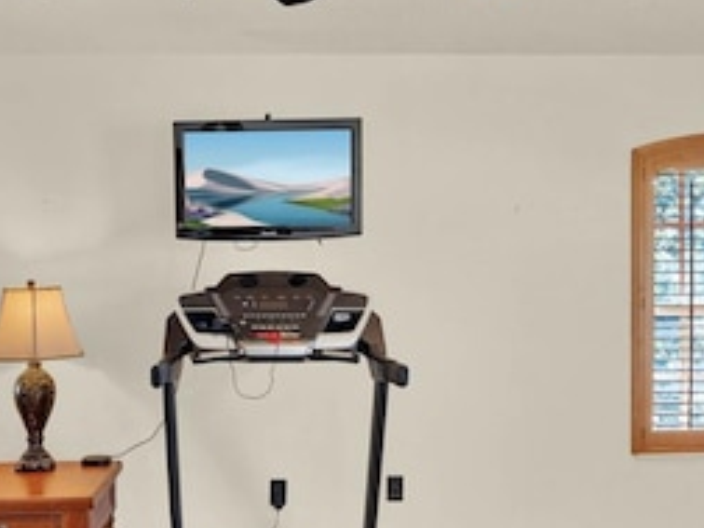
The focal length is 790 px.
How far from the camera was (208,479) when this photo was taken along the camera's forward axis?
3589 millimetres

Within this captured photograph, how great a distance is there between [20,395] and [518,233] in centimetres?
239

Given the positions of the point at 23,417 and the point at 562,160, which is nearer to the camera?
the point at 23,417

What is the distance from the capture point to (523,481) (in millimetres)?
3819

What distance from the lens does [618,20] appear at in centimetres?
357

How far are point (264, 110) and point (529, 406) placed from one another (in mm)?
1898

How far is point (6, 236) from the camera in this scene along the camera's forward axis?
356 centimetres

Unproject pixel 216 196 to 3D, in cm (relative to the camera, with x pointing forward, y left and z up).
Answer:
(360, 64, 30)

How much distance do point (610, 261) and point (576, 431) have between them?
836mm

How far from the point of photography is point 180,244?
365 cm

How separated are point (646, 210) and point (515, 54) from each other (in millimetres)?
979

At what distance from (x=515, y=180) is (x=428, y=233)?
49cm

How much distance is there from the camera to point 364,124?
3.82 meters

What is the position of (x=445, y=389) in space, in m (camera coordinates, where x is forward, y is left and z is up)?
(3.79, -0.43, -0.62)

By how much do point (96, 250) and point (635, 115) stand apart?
265 cm

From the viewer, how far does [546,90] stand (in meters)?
3.97

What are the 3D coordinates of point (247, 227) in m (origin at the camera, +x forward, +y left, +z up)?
(3.63, 0.50, 0.16)

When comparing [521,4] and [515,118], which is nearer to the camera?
[521,4]

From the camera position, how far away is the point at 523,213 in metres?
3.91

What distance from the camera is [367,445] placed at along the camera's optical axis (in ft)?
12.2
